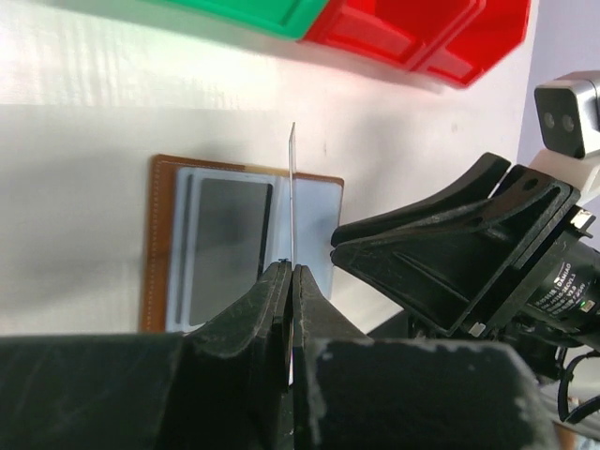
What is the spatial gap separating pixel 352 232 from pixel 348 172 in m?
0.081

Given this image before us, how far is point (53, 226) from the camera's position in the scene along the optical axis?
6.44 inches

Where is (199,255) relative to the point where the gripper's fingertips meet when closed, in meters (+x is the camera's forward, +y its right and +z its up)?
(0.065, -0.057, 0.000)

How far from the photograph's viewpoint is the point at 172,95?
190 millimetres

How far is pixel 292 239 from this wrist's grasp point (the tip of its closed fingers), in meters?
0.109

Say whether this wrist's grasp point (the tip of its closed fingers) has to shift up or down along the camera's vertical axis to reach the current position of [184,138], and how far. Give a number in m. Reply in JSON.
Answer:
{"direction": "up", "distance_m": 0.065}

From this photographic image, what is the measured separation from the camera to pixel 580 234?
0.601 feet

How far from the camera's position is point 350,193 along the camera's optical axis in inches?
12.34

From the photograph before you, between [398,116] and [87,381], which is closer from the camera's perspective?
[87,381]

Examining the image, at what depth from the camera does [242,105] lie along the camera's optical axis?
8.72 inches

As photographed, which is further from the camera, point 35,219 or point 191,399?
point 35,219

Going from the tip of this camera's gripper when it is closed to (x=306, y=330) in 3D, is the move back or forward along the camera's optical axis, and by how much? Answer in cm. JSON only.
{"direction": "back", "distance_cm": 7.1}

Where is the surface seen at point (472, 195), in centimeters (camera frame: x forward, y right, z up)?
(23.2, 10.7, 2.1)

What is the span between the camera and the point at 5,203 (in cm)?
15.0

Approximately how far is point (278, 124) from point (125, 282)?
136 mm

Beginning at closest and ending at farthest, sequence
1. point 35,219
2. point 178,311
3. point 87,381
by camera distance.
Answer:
point 87,381
point 35,219
point 178,311

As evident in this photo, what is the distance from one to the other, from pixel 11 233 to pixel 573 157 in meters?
0.283

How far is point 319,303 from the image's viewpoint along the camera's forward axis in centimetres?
9.8

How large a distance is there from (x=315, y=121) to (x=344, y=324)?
210mm

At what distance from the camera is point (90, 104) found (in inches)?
6.49

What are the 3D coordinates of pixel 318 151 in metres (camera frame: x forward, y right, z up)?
(0.276, 0.011, 0.058)

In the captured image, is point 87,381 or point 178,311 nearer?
point 87,381

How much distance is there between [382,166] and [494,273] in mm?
171

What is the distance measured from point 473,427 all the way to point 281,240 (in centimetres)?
23.1

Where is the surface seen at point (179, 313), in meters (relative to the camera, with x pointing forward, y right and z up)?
(0.214, -0.073, -0.050)

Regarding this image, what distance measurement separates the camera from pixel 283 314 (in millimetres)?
94

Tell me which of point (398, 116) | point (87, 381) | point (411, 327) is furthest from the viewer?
point (411, 327)
